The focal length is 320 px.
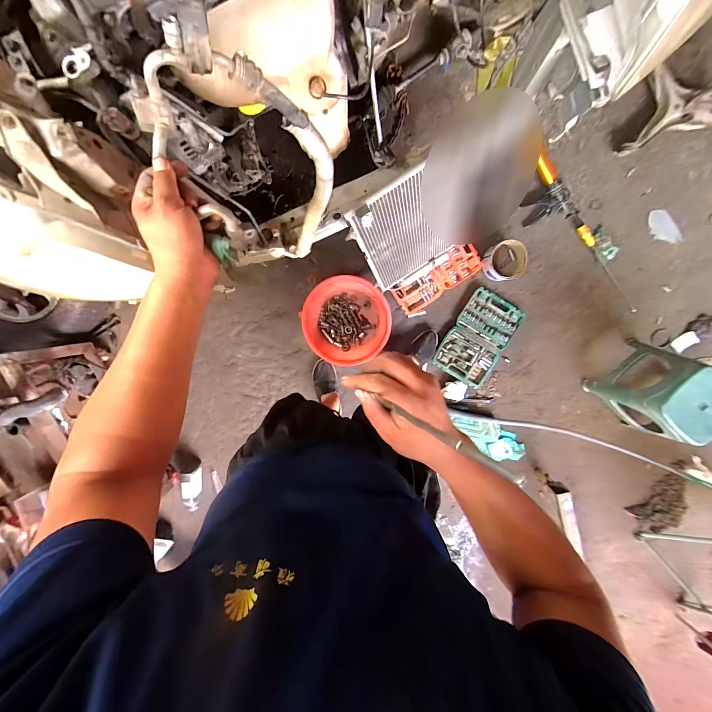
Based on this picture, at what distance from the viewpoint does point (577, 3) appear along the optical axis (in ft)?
1.614

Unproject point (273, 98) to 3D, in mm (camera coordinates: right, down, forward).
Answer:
(-103, -325, 401)

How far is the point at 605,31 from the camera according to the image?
482 millimetres

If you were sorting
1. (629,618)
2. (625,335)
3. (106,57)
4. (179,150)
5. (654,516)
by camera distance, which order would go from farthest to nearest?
1. (629,618)
2. (654,516)
3. (625,335)
4. (179,150)
5. (106,57)

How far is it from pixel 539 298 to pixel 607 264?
0.318 meters

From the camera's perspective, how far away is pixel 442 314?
1.400 m

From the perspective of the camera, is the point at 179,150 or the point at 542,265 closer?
the point at 179,150

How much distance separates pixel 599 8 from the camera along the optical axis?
47.7 cm

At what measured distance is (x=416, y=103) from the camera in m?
1.243

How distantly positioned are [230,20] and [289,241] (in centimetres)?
43.5

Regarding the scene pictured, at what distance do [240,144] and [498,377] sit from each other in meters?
1.318

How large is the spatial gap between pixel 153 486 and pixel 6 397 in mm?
1195

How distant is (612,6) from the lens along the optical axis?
47.3 cm

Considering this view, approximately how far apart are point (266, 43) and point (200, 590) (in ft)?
2.577

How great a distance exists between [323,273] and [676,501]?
76.38 inches

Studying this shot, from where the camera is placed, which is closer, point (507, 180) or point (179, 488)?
point (507, 180)

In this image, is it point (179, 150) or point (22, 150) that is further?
point (179, 150)

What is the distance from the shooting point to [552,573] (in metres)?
0.367

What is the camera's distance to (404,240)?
1.036 meters

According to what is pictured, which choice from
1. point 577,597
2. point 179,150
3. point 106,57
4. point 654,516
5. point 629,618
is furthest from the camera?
point 629,618

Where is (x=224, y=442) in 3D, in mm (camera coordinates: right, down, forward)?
(-613, 403, 1512)

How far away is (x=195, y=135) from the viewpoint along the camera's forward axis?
1.889 feet

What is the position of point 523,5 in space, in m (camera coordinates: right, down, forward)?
(0.337, -0.704, 0.631)
